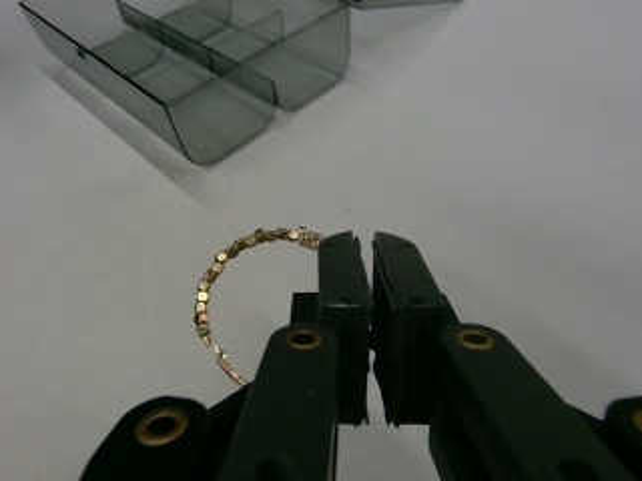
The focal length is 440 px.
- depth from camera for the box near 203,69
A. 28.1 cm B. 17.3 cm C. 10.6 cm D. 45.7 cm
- A. 28.1 cm
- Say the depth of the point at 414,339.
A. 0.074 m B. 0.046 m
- A. 0.074 m
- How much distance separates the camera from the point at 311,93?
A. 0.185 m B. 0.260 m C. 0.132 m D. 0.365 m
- B. 0.260 m
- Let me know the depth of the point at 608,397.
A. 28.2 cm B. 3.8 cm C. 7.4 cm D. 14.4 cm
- D. 14.4 cm
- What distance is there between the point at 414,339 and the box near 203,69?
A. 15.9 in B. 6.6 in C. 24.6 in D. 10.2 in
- D. 10.2 in
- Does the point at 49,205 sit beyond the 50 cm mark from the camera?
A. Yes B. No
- B. No
